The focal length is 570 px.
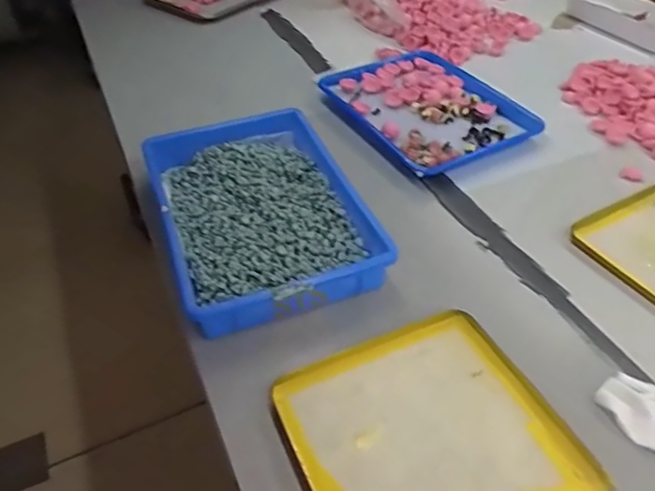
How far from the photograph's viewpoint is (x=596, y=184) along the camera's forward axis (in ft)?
2.699

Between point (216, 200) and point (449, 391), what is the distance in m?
0.427

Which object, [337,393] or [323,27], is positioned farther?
[323,27]

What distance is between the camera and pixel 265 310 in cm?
63.9

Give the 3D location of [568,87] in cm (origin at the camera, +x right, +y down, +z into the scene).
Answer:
(43.4, -28.5, 102.4)

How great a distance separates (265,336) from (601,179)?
545 mm

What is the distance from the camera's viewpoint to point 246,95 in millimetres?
1541

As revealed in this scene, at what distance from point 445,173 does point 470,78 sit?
0.282m

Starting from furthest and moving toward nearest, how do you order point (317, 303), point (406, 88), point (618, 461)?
point (406, 88)
point (317, 303)
point (618, 461)

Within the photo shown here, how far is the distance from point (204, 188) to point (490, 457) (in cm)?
54.1

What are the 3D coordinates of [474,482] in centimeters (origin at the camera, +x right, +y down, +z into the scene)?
(13.3, 21.4, 51.4)

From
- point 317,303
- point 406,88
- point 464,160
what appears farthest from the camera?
point 406,88

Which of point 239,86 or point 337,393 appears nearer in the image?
point 337,393

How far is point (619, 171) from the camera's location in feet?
2.804

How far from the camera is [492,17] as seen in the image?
124.9 centimetres

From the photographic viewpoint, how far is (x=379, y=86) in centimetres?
103.4

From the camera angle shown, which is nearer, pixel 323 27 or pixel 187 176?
pixel 187 176

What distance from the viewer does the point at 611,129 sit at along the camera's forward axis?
0.927 metres

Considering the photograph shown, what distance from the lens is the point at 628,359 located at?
23.84 inches

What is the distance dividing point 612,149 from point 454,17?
1.668 feet

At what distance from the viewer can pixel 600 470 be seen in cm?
51.3

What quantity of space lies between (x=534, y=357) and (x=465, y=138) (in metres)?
0.413

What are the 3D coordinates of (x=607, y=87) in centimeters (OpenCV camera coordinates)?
(48.3, -27.2, 98.0)
